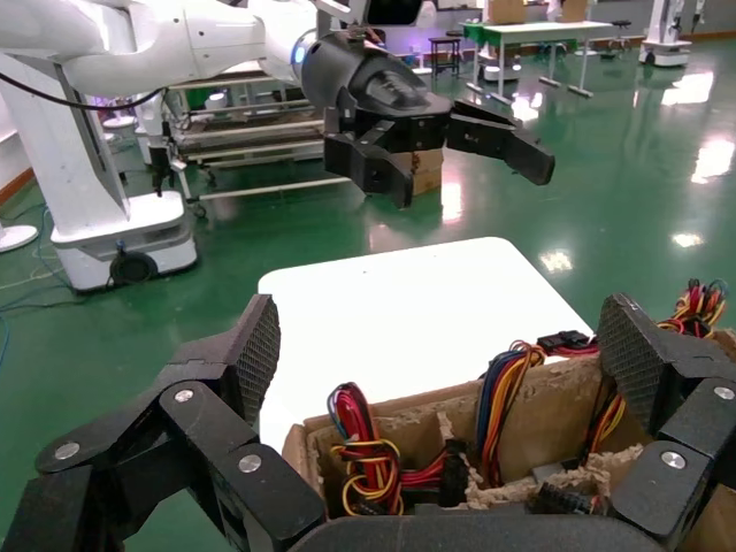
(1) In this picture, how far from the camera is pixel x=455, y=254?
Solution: 111.1 centimeters
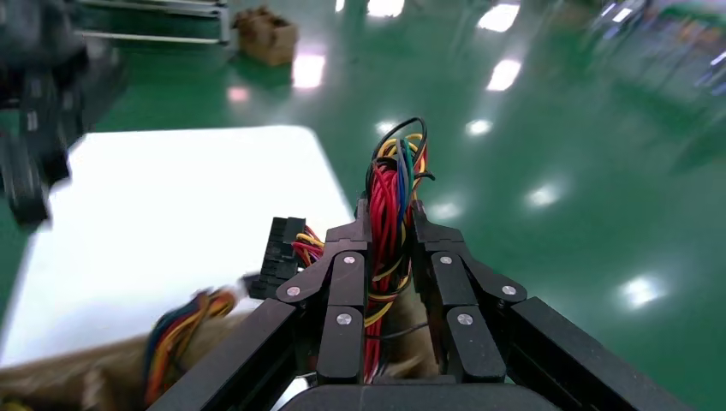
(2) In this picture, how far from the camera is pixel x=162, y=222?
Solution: 69.6 centimeters
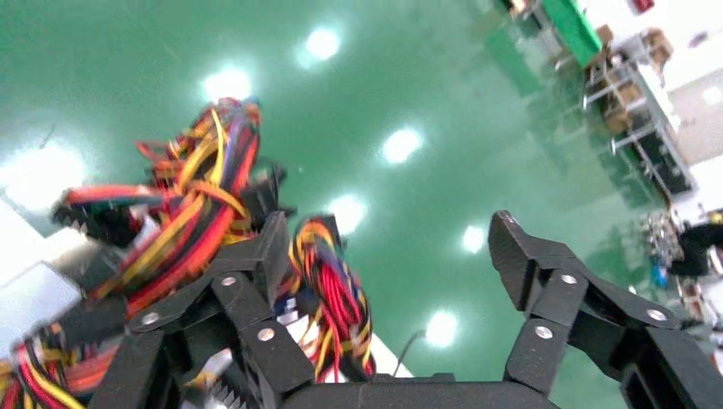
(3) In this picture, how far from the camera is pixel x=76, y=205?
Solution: 19.5 centimeters
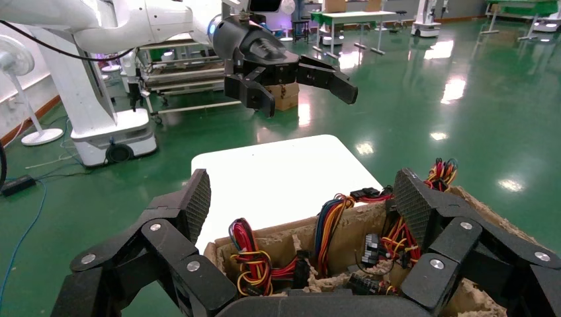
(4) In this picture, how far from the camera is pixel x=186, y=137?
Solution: 266.4 centimeters
